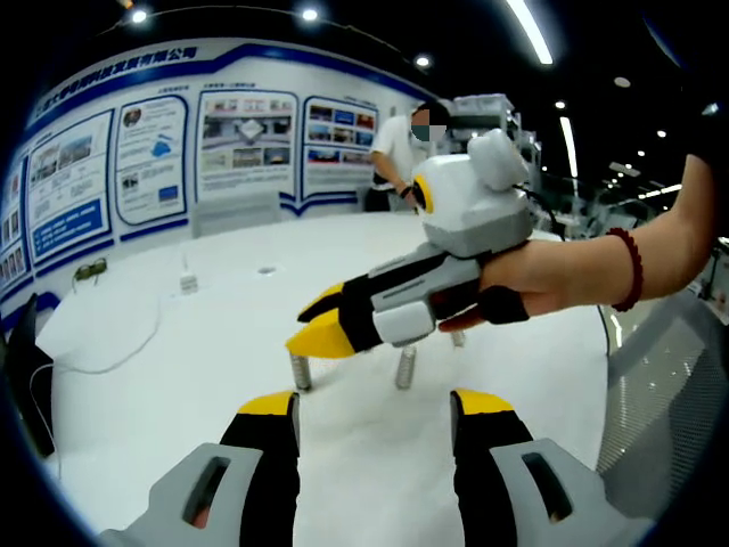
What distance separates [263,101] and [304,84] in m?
0.471

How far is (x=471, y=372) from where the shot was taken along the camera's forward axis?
228mm

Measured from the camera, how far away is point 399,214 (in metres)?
1.356

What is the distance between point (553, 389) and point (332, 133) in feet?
8.630

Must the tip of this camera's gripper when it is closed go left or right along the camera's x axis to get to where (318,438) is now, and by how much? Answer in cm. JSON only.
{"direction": "left", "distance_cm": 4.4}

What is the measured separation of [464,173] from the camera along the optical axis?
0.122 meters

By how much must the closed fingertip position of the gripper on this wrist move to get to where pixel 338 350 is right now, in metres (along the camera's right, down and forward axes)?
(-0.024, -0.013, 0.033)

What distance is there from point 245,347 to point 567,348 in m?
0.426

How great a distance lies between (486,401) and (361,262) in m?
0.473

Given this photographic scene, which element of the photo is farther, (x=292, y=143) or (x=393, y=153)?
(x=292, y=143)

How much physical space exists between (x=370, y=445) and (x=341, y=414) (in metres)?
0.039

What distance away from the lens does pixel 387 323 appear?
0.133m

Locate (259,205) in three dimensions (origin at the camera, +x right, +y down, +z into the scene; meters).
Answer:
(-0.513, -0.341, 0.997)

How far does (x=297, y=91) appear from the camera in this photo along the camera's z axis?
173.4 cm

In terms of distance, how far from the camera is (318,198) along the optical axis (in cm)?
236.6

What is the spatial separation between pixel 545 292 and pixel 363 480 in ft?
0.594

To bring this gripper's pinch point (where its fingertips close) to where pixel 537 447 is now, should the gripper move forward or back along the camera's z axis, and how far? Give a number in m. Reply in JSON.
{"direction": "back", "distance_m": 0.066}

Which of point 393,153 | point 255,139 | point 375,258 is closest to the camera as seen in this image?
point 375,258

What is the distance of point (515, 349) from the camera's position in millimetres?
258

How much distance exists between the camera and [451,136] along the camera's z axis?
3226 millimetres

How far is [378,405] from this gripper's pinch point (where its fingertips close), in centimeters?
9.3

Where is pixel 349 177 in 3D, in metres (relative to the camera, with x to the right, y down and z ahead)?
(-0.235, -1.134, 2.505)

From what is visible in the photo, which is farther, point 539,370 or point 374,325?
point 539,370

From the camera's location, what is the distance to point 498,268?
0.134 m

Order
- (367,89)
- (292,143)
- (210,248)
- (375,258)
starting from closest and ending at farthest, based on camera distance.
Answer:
(375,258) < (210,248) < (292,143) < (367,89)

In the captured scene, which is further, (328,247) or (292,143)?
(292,143)

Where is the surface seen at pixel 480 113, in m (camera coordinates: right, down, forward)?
(1.084, -1.642, 1.792)
